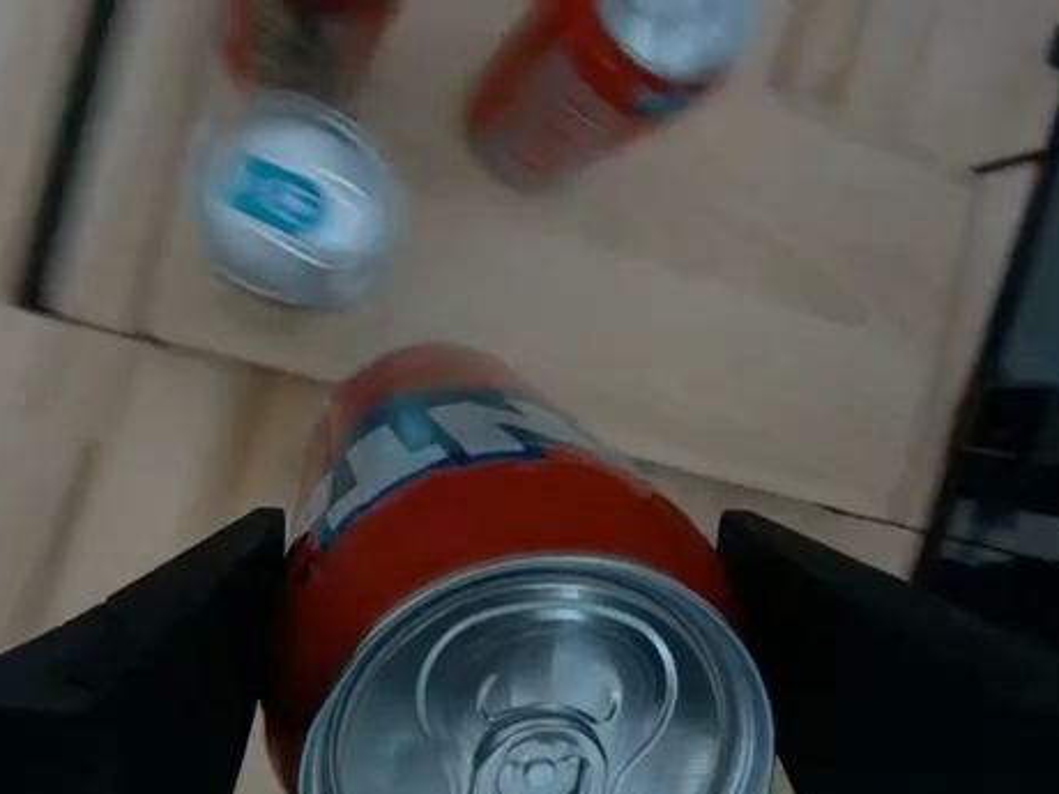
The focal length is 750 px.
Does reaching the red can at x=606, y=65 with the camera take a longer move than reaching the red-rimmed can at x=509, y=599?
yes

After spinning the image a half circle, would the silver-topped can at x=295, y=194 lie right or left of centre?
right

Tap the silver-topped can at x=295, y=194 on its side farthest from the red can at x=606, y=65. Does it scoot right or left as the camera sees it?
right

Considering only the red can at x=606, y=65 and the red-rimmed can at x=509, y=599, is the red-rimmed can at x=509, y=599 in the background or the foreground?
the foreground

